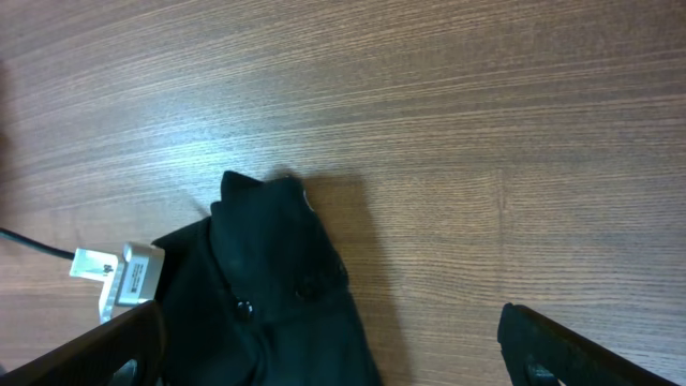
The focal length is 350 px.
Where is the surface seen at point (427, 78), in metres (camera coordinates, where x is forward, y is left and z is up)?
(0.266, -0.067, 0.087)

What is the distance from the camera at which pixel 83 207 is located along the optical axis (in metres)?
0.389

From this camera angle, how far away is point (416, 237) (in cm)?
27.7

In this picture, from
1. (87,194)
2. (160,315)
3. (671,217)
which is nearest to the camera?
(160,315)

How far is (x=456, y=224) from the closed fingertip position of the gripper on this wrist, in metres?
0.195

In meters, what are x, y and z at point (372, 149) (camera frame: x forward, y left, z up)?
(0.283, -0.027, 0.034)

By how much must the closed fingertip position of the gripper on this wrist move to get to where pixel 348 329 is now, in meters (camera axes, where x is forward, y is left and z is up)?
(0.187, -0.008, -0.077)

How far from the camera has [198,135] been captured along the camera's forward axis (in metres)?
0.334

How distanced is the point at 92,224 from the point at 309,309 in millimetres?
281

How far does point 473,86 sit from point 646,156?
12.1 cm

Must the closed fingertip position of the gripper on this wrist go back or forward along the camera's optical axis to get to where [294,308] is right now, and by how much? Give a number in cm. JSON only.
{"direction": "forward", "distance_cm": 18.0}

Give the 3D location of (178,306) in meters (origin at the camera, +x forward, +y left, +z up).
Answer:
(0.274, 0.128, -0.090)

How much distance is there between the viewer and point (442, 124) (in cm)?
26.5

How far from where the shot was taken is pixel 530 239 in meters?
0.252

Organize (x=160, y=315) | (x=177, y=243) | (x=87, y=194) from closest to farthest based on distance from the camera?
(x=160, y=315)
(x=177, y=243)
(x=87, y=194)

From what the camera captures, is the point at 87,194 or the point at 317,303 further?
the point at 87,194

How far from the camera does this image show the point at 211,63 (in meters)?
0.323

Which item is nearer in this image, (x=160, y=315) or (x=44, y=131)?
(x=160, y=315)

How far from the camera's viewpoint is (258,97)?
31.1cm

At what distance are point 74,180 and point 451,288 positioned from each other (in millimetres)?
415

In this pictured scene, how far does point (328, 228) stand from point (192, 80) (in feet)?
0.634

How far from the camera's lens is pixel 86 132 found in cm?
37.9

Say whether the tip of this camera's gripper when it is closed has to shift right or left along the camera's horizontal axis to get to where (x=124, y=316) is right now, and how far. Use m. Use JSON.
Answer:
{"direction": "left", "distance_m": 0.049}

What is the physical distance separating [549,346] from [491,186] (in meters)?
0.199

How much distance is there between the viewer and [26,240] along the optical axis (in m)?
0.419

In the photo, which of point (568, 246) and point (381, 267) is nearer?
point (568, 246)

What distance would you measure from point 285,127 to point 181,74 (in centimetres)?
12.3
